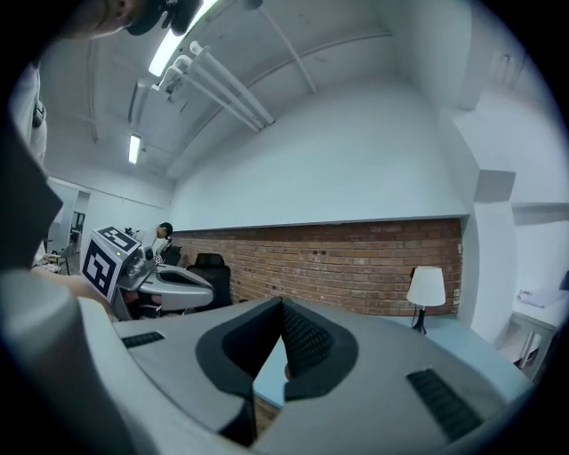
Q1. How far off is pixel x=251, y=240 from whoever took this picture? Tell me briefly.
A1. Pixel x=251, y=240 lies at roughly 1.5m from the camera.

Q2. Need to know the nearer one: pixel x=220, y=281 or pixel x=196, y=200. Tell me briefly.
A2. Comparing pixel x=220, y=281 with pixel x=196, y=200, the nearer to the camera is pixel x=220, y=281.

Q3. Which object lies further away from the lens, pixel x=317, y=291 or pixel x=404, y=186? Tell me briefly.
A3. Between pixel x=317, y=291 and pixel x=404, y=186, the one lying at greater depth is pixel x=317, y=291.

